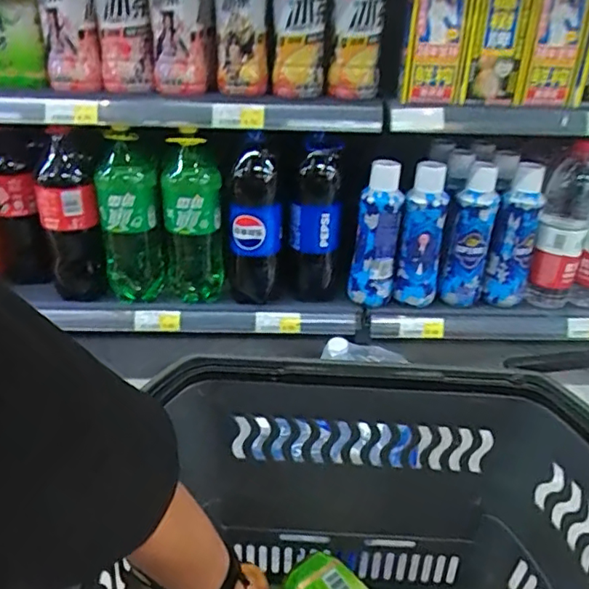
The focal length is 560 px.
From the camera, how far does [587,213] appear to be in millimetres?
1168

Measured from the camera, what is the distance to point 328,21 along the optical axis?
909mm

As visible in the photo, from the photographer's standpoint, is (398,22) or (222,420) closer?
(222,420)

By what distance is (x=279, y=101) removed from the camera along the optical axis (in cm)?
94.9

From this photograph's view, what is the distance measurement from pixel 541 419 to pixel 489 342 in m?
0.55

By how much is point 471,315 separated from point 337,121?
472mm

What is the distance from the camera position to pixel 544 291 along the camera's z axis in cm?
116.5

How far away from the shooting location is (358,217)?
107.0cm

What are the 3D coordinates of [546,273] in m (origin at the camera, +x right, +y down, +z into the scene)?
(0.524, -0.045, 1.171)

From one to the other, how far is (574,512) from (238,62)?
2.610ft

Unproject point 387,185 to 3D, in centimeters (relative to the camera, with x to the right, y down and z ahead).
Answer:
(17.2, -20.2, 104.6)

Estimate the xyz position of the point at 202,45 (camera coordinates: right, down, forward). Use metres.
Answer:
(-0.151, -0.409, 0.923)

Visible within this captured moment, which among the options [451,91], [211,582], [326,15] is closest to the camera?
[211,582]

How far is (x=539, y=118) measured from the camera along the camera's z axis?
100.3 cm

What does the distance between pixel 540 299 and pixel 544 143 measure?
31.3 cm

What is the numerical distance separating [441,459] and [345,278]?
52.9cm

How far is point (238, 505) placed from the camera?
67.7 cm

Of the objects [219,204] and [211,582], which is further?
[219,204]

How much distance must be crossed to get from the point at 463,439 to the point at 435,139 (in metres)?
0.69

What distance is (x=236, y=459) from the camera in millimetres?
655

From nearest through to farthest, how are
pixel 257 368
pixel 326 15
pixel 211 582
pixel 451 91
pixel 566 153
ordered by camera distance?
pixel 211 582 → pixel 257 368 → pixel 326 15 → pixel 451 91 → pixel 566 153

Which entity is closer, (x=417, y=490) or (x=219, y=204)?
(x=417, y=490)

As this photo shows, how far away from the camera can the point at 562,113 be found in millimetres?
1018
